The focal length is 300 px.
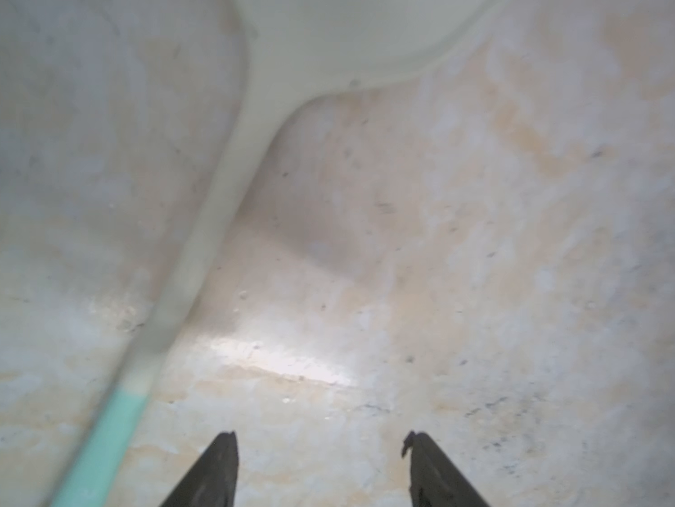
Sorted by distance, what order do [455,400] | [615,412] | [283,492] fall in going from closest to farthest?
[283,492]
[455,400]
[615,412]

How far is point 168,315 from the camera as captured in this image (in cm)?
10.5

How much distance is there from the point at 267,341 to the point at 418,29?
4.74 inches

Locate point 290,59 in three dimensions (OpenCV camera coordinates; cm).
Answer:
(-1.5, -5.7, 9.8)

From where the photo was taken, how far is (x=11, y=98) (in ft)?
0.25

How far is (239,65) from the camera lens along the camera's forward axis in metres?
0.09

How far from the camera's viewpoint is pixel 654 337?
21.7 centimetres

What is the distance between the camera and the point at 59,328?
0.09 meters

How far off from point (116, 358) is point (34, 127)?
7.3 cm

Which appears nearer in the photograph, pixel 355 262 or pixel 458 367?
pixel 355 262

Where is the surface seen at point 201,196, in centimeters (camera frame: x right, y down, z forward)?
(-4.6, -1.7, 9.9)

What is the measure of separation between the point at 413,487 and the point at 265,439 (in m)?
0.08

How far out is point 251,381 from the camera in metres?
0.12

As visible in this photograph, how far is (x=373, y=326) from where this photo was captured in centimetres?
13.8

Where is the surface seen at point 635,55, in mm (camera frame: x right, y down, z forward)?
(126, -79, 145)

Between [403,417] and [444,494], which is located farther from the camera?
[403,417]

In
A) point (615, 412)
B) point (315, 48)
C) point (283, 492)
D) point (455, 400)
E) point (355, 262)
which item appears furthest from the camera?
point (615, 412)

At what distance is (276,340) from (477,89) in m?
0.12

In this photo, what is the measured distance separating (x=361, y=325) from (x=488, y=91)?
0.10 meters

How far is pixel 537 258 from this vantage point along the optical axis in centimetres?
16.0

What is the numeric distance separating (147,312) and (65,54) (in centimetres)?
7.4

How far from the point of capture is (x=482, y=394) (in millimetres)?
177

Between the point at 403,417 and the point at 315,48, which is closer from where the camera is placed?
the point at 315,48
